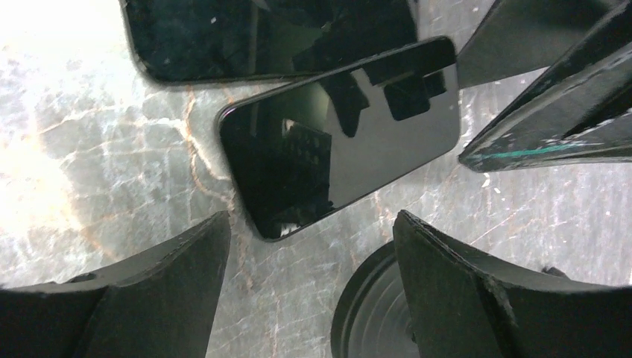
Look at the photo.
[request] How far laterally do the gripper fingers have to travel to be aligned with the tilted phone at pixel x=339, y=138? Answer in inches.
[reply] right: 0.6 in
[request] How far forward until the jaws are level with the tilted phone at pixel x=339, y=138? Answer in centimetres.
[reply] ~3.9 cm
